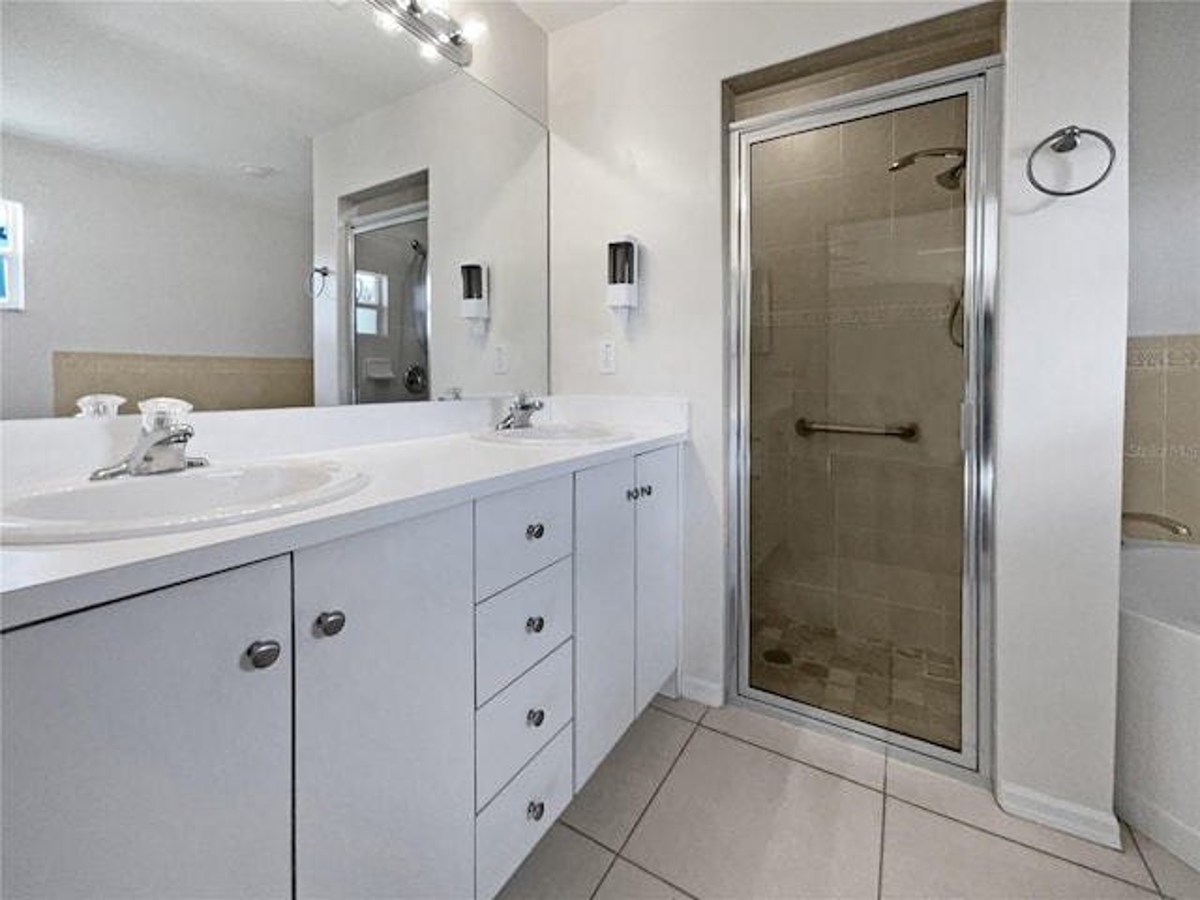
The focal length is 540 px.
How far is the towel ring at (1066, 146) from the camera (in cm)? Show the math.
Opposite edges: (1025, 160), (1116, 160)
Physical size ≈ 20.3 cm
Apparent size = 1116 − 1025 = 91 px
Depth = focal length × physical size ÷ apparent size = 540 × 20.3 ÷ 91 = 120.5 cm
